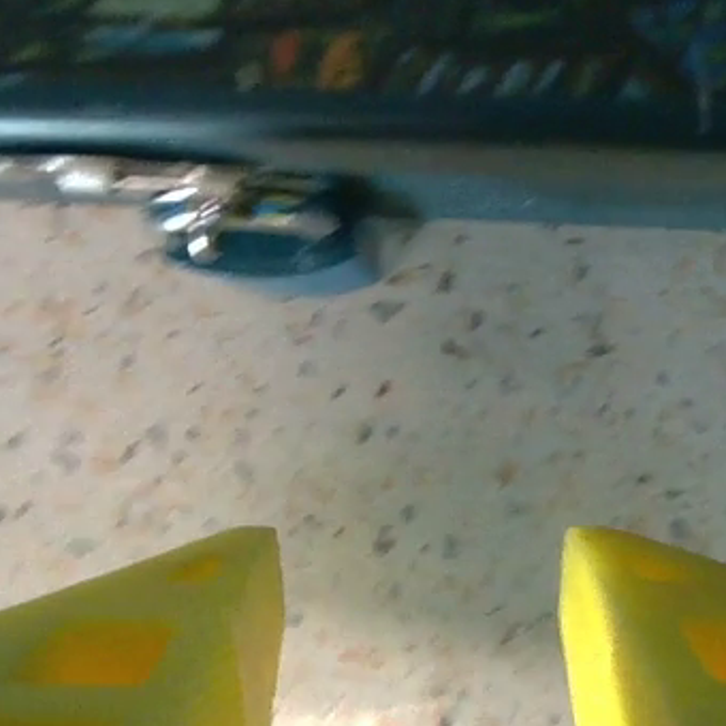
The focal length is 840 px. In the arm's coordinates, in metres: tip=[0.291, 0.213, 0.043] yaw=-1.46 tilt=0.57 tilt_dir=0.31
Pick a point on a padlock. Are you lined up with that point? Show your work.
Padlock: pixel (261, 227)
Where the gripper would land: (446, 514)
Gap right in the picture ≈ -0.015 m
Gap up in the picture ≈ 0.038 m
Picture right, in the arm's axes = (cos(yaw), sin(yaw)) = (cos(-1.46), sin(-1.46)) = (0.111, -0.994)
Picture up, in the arm's axes = (-sin(yaw), cos(yaw)) = (0.994, 0.111)
Move = gap right * picture right + gap up * picture up = -0.015 * (0.111, -0.994) + 0.038 * (0.994, 0.111) = (0.036, 0.019) m
New position = tip + move = (0.291, 0.213) + (0.036, 0.019) = (0.327, 0.232) m
Distance to move = sqrt(0.036^2 + 0.019^2) = 0.041 m
Lined up (within 0.02 m)? 0.041 >= 0.02, so no
